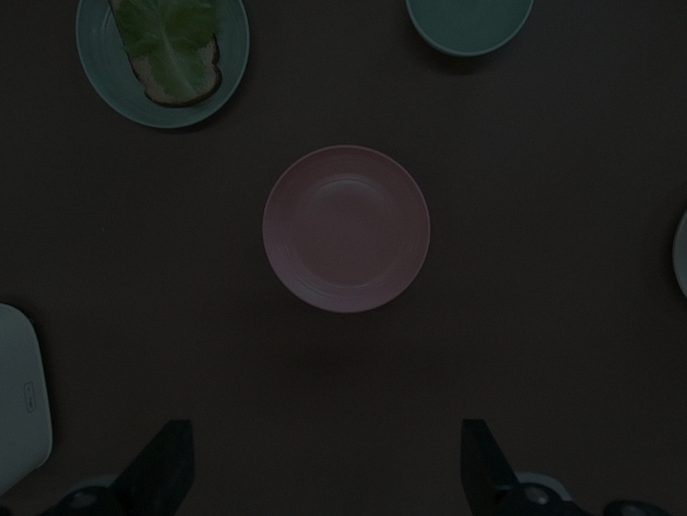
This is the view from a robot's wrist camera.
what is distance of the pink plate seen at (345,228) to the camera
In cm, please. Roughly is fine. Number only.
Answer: 56
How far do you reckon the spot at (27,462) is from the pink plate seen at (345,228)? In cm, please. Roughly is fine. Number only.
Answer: 50
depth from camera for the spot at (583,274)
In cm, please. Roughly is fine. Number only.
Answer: 55
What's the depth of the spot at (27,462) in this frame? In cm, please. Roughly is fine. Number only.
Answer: 58
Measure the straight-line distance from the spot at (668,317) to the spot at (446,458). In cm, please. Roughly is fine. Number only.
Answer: 33
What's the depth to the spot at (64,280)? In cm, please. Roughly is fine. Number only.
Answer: 60
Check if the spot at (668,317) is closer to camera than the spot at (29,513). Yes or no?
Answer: yes
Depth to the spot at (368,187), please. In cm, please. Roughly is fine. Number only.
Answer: 55
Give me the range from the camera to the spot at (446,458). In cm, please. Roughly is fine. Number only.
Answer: 60
